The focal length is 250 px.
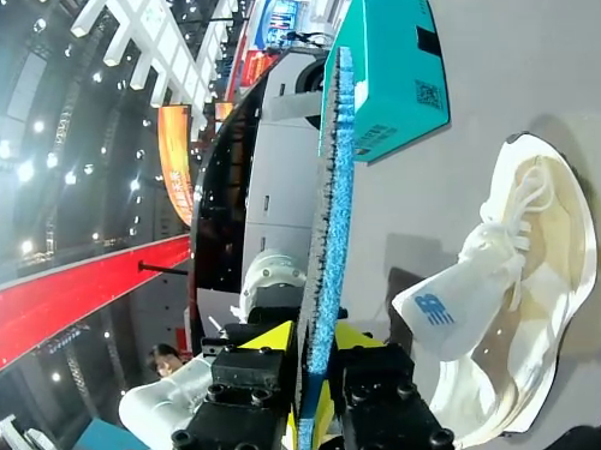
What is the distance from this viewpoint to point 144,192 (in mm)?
5537

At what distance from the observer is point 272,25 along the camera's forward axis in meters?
5.346

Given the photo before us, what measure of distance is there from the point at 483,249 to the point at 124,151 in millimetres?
6356

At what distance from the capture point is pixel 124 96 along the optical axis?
4.187 meters

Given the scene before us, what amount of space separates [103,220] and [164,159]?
2.173m

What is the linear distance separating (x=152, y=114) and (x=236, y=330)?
686.8 cm

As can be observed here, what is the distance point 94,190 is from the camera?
12.860 ft

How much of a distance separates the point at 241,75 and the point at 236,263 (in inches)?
211.09

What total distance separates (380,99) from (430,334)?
0.298 meters

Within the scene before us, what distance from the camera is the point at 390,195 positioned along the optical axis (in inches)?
20.90

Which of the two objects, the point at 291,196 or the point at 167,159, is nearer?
the point at 291,196

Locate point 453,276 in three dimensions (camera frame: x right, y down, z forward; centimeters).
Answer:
(9.9, 3.3, 14.2)

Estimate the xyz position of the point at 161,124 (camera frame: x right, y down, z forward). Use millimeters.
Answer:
(-3594, -2605, 5516)

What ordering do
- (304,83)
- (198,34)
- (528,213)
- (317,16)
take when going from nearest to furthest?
(528,213) → (304,83) → (317,16) → (198,34)

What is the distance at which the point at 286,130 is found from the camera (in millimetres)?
2533

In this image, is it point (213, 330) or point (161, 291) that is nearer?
point (213, 330)

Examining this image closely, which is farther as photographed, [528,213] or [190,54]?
[190,54]

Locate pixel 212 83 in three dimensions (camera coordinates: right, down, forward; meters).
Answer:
(-2.474, -3.918, 5.982)

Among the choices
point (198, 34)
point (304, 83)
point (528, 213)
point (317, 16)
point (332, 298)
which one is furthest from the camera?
point (198, 34)

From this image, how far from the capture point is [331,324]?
0.073m

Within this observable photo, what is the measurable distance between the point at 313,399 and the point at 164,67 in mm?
7335

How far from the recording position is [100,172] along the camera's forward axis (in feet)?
13.172

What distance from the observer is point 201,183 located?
8.204ft
